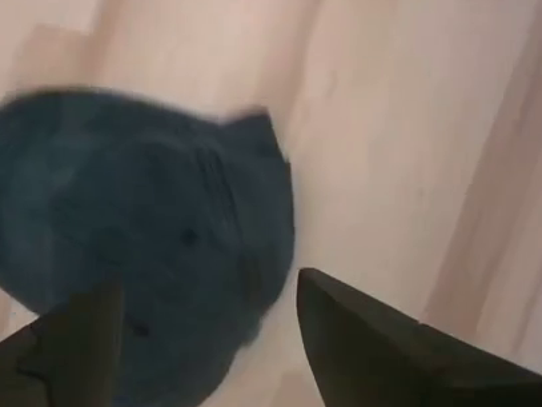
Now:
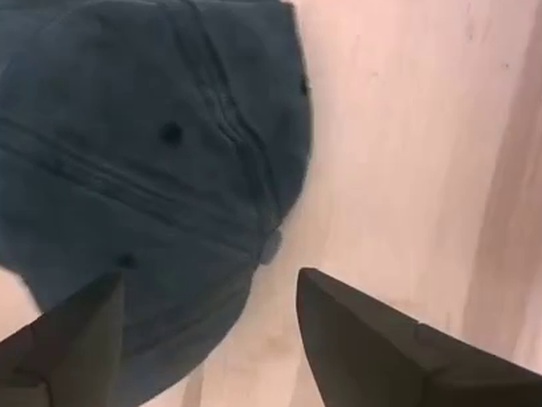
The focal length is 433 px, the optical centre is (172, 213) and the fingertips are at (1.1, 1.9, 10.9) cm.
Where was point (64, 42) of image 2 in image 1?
[122, 163]
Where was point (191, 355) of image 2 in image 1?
out of view
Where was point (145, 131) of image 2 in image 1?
[170, 233]
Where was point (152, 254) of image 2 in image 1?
[164, 326]
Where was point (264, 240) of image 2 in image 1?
[247, 328]
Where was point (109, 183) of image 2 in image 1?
[139, 269]
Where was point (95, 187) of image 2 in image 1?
[128, 270]
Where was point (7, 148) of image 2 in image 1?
[66, 236]
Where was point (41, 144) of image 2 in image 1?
[92, 232]
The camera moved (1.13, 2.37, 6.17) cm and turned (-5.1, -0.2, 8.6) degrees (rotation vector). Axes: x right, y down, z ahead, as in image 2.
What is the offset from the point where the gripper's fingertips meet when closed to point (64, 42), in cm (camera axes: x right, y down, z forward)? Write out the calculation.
In image 1: (122, 163)
Lens distortion: small
Without the rotation = (122, 163) rotated by (5.1, 0.2, -8.6) degrees = (113, 132)
Parallax in y = 132 − 42 = 90 px
Pixels from centre = 132 − 213 = -81 px
Depth = (focal length × move down − pixels from centre × move ahead) / parallax = (433 × 2.37 − (-81) × 6.17) / 90 = (1026.21 − (-499.77)) / 90 = 1525.98 / 90 = 17.0 cm
Right of the camera = (x − centre x) × depth / focal length = (64 − 172) × 17.0 / 433 = -4.2 cm
Down from the camera = (y − centre y) × depth / focal length = (42 − 213) × 17.0 / 433 = -6.7 cm
Offset = (right, down, depth) − fingertips = (-4.2, -6.7, 17.0) − (1.1, 1.9, 10.9) = (-5.3, -8.6, 6.1) cm
Between the fingers? no
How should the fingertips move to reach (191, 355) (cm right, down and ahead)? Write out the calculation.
In image 1: out of view, so can't triangulate
Estimated depth ≈ 18.8 cm
Right of the camera = (x − centre x) × depth / focal length = (191 − 172) × 18.8 / 433 = 0.8 cm
Down from the camera = (y − centre y) × depth / focal length = (355 − 213) × 18.8 / 433 = 6.2 cm
Offset = (right, down, depth) − fingertips = (0.8, 6.2, 18.8) − (1.1, 1.9, 10.9) = (-0.3, 4.3, 7.9) cm
Between the fingers? no
